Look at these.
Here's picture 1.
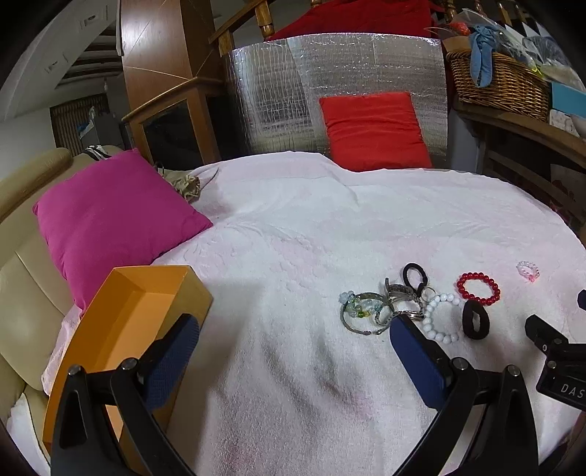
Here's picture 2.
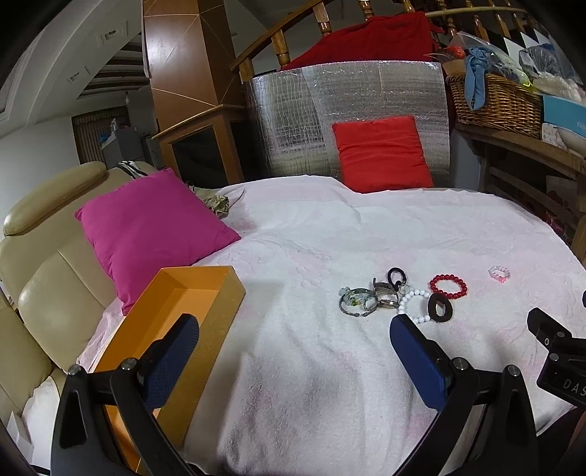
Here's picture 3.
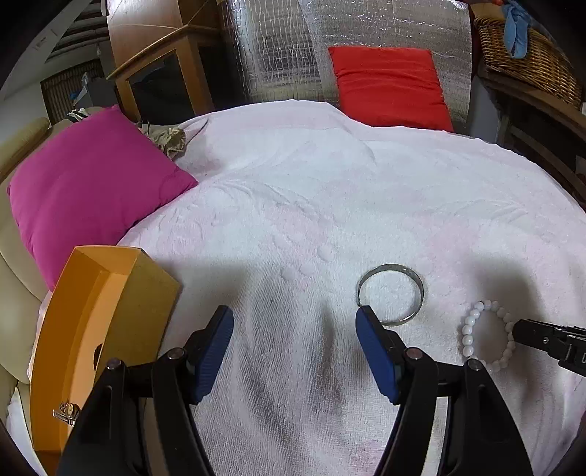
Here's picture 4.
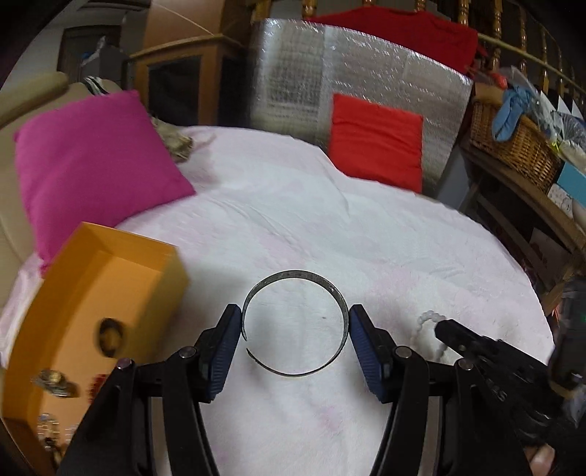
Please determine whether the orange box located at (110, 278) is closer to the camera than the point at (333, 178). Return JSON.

{"answer": true}

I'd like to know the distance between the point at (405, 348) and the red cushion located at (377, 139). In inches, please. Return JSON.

{"answer_in": 34.0}

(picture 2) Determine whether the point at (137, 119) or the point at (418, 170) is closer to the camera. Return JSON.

{"answer": "point at (418, 170)"}

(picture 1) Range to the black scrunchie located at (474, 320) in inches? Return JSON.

{"answer_in": 7.2}

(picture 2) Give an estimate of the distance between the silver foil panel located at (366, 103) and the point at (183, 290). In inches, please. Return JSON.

{"answer_in": 42.4}

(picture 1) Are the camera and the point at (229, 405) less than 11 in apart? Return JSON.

{"answer": true}

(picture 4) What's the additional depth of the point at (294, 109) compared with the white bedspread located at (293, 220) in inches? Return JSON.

{"answer_in": 17.8}

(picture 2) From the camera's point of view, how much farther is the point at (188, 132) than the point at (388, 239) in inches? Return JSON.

{"answer_in": 16.6}

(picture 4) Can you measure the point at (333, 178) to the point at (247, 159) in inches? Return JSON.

{"answer_in": 9.1}

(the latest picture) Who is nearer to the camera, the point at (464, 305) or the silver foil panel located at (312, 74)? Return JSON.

{"answer": "point at (464, 305)"}

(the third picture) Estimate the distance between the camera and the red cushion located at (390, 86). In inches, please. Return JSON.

{"answer_in": 21.2}

